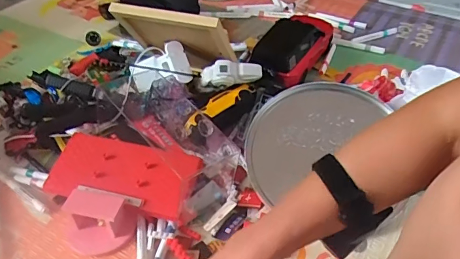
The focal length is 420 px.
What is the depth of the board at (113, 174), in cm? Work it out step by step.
Endpoints: (56, 160), (192, 189)
Real size ≈ 20.0 cm
Size in the image = √((192 - 56)² + (189 - 160)²) = 139 px
Depth = focal length · real size / size in the image = 420 · 20.0 / 139 = 60.4 cm
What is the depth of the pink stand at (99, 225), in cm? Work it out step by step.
Endpoints: (62, 209), (138, 209)
Real size ≈ 10.1 cm
Size in the image = 138 - 62 = 76 px
Depth = focal length · real size / size in the image = 420 · 10.1 / 76 = 55.8 cm
